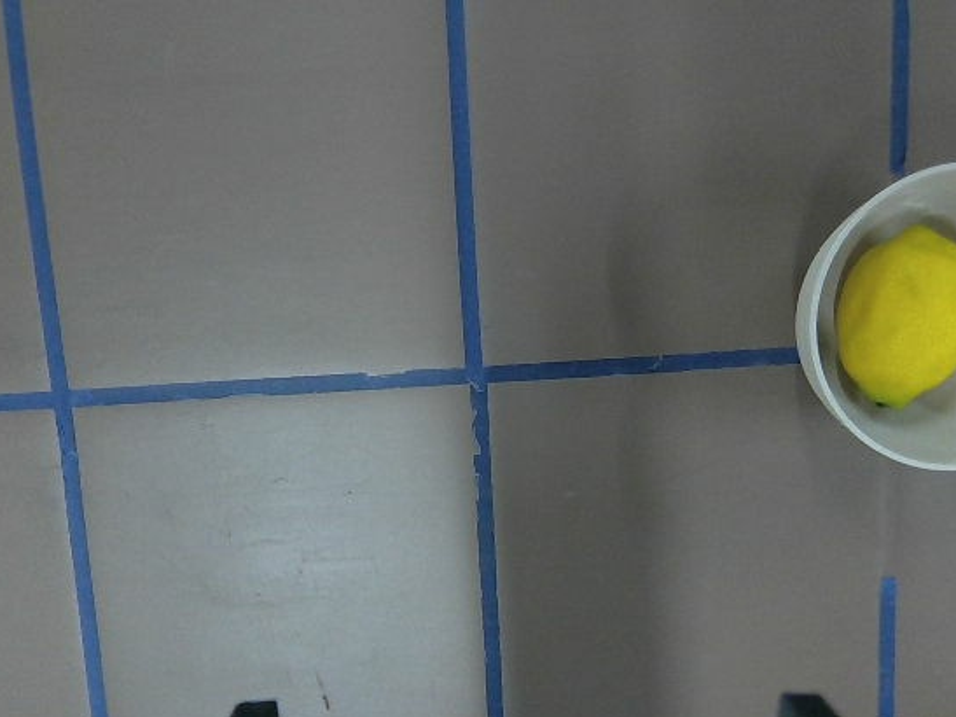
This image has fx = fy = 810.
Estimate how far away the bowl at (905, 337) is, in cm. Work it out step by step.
True span ≈ 14.0 cm
Endpoints: (905, 179), (905, 462)
Span in pixels = 462 - 179 = 283 px
Distance from the camera = focal length * true span / span in pixels = 810 * 14.0 / 283 = 40.1 cm
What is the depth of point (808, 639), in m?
0.494
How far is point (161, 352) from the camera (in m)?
0.467
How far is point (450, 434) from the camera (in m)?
0.475
